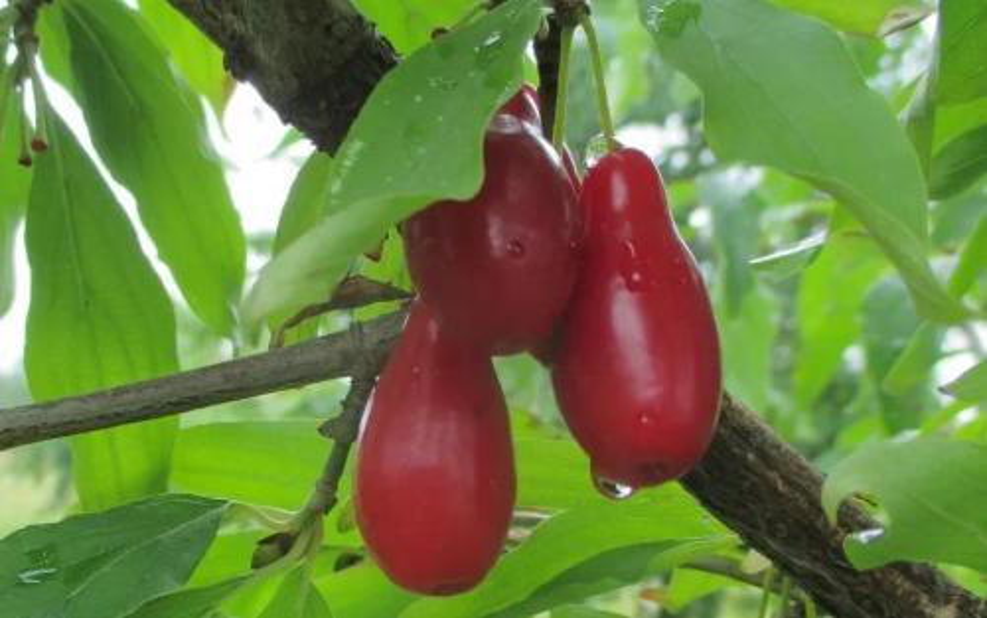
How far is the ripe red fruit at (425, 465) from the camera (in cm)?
10.3
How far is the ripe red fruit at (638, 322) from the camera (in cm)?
10.0
